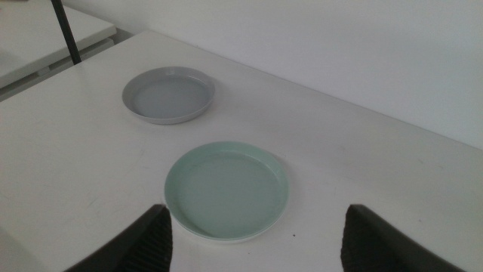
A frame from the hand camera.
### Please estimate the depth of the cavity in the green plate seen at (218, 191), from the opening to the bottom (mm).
14

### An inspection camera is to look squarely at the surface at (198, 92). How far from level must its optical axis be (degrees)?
89

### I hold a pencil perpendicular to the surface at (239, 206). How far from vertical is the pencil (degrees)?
0

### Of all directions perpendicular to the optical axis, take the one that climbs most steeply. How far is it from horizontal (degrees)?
48

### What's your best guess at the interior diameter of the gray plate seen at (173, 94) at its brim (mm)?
173

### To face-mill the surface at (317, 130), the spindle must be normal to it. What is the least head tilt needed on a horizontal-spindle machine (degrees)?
90

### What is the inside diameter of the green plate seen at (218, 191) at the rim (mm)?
176

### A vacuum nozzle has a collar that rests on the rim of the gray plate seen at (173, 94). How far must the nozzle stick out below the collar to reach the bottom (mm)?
17

